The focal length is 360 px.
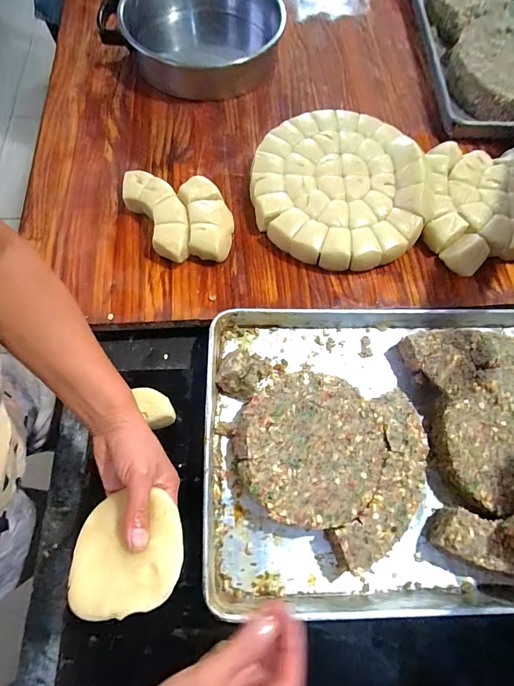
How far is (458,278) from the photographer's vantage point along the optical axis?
0.604 m

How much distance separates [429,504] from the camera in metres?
0.515

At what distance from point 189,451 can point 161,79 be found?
0.767 metres

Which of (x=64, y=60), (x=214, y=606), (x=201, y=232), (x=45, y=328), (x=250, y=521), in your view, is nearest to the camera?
(x=45, y=328)

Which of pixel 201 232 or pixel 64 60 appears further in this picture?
pixel 64 60

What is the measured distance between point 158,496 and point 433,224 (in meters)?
0.577

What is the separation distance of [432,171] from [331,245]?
240mm

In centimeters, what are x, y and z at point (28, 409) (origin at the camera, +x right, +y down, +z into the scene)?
(-32.7, 9.5, 51.4)

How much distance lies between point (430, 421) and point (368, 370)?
119 mm

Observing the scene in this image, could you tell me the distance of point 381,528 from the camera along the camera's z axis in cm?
44.7

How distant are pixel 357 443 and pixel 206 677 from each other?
0.997ft

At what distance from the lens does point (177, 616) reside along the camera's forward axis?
455mm

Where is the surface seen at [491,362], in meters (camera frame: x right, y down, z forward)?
(0.351, 0.029, 0.537)

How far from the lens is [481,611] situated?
16.80 inches

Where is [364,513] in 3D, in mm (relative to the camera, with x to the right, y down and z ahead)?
(136, 216, 455)

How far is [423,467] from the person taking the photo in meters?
0.475

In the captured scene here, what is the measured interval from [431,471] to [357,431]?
15.1 centimetres

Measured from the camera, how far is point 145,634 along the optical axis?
0.446 m

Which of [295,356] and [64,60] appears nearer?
[295,356]

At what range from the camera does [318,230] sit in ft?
1.876

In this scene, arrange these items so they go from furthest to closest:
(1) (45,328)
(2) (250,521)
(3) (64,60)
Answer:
(3) (64,60) > (2) (250,521) > (1) (45,328)

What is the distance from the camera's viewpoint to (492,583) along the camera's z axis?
47.8cm

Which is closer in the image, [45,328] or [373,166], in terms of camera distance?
[45,328]
